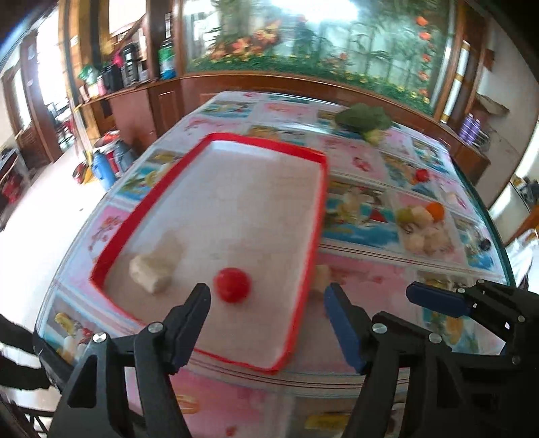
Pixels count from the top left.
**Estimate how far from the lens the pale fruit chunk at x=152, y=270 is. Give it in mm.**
Its depth is about 162 millimeters.

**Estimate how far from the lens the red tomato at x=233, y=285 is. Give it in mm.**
Its depth is about 161 millimeters.

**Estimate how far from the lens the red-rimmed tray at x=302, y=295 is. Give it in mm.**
Its depth is about 158 millimeters.

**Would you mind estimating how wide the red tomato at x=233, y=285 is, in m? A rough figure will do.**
About 0.03 meters, judging by the image.

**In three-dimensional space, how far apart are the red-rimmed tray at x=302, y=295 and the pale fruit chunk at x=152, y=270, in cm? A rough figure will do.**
Estimated: 13 centimeters.

